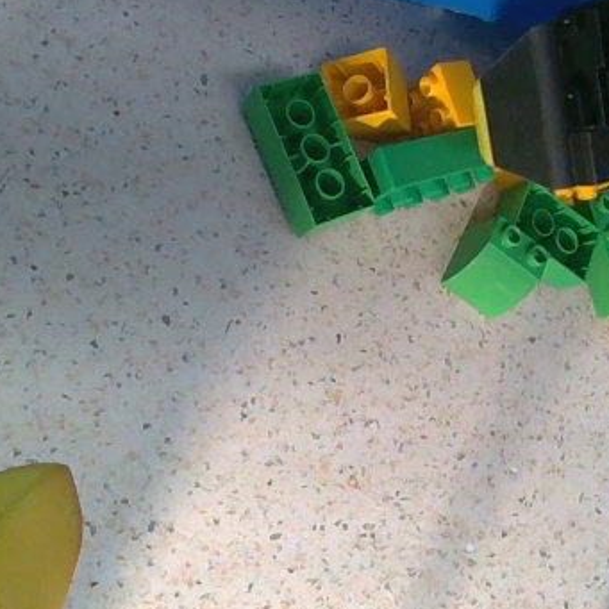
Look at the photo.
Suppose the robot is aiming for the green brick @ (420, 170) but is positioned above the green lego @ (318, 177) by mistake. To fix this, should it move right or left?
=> right
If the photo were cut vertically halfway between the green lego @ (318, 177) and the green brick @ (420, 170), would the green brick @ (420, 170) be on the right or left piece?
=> right
